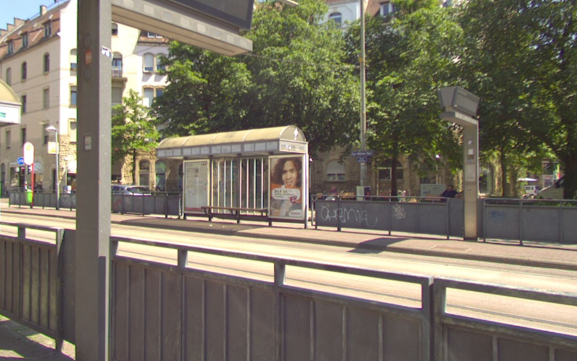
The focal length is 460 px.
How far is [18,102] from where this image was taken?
673 centimetres

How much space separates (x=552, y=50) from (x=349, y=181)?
2635 centimetres

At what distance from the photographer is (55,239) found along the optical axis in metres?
11.8

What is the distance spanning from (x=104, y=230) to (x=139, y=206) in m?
3.56

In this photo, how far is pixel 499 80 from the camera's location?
59.2 feet

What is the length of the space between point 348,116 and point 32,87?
36.2 metres

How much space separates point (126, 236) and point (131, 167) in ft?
108

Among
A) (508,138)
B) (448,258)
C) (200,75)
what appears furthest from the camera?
(200,75)

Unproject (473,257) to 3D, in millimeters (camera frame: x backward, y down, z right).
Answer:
(-9299, 1390, 3425)

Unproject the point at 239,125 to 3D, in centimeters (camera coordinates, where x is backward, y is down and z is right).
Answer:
(-2590, -303, -278)

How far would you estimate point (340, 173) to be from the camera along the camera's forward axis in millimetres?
44306

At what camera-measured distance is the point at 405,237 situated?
467 inches

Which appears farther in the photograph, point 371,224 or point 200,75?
point 200,75

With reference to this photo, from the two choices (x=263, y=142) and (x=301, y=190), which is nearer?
(x=263, y=142)

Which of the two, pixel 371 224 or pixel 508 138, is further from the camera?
pixel 508 138

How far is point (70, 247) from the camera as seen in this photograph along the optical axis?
33.6 feet

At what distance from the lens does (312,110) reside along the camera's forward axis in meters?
23.4

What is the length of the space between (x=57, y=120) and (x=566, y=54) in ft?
129

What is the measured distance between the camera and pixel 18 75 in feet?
152

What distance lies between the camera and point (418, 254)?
9879mm

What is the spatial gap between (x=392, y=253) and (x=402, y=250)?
0.29 m

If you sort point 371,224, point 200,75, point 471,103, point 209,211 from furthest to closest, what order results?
point 200,75 → point 209,211 → point 371,224 → point 471,103

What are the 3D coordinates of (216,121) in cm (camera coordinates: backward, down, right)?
(-3134, -392, -500)
